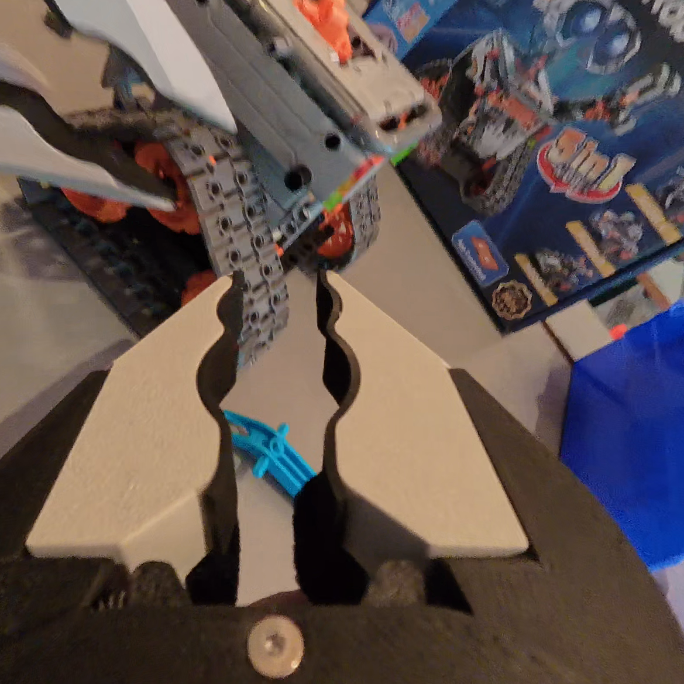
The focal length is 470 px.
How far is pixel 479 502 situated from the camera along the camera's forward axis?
7.3 cm

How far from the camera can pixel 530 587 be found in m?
0.06

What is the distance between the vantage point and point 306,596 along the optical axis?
19.2 centimetres

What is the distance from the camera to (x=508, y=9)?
371 millimetres

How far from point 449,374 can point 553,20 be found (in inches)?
14.96

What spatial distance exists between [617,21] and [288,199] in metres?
0.31

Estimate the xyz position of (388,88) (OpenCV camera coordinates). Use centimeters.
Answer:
(1.6, -9.7, 17.8)

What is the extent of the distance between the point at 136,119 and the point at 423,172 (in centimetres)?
32.4

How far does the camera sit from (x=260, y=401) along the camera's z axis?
0.22 meters

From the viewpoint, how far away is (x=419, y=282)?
37.5 cm

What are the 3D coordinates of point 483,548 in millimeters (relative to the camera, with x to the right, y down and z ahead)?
(18, 27, 68)

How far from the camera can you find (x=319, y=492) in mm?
205

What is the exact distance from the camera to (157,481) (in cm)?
6.9

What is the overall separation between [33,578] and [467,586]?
2.14 inches

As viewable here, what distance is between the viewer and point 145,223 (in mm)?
203

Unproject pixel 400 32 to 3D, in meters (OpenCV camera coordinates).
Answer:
(0.049, -0.276, 0.417)
